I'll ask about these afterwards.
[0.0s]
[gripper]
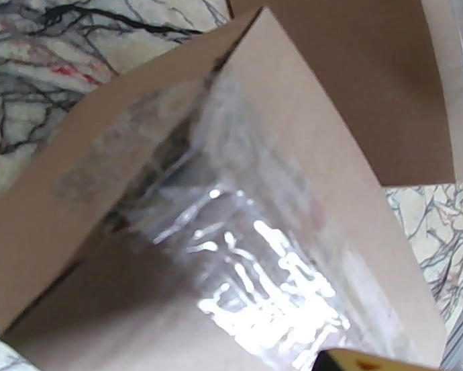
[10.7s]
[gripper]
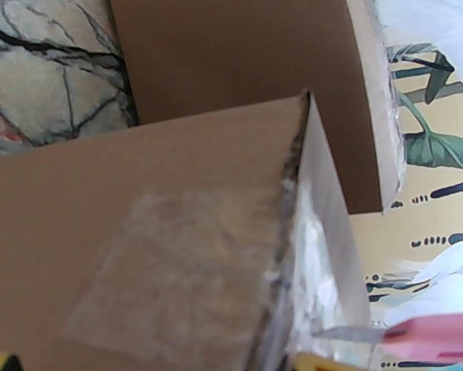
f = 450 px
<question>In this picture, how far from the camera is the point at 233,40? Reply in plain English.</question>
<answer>Roughly 27.0 centimetres.</answer>
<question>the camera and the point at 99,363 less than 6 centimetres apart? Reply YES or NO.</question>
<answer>NO</answer>
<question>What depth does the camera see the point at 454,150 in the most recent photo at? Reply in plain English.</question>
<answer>It's about 74.2 centimetres away.</answer>
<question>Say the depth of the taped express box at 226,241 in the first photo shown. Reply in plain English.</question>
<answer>The depth is 11.6 centimetres.</answer>
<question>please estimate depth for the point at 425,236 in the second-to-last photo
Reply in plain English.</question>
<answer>58.6 centimetres or so.</answer>
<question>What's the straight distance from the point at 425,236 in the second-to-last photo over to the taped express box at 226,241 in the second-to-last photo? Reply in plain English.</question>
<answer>55.0 centimetres or so.</answer>
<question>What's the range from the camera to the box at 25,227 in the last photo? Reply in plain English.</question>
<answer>I'd say 15.3 centimetres.</answer>
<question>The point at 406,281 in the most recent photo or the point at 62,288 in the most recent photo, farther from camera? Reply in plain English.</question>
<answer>Farther: the point at 406,281 in the most recent photo</answer>
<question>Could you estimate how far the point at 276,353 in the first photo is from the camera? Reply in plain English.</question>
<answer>13.0 centimetres or so.</answer>
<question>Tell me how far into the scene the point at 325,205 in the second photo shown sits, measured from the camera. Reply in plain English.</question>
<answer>That's 14.3 centimetres.</answer>
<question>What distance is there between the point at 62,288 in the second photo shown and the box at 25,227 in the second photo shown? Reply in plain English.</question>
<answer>My estimate is 4.3 centimetres.</answer>
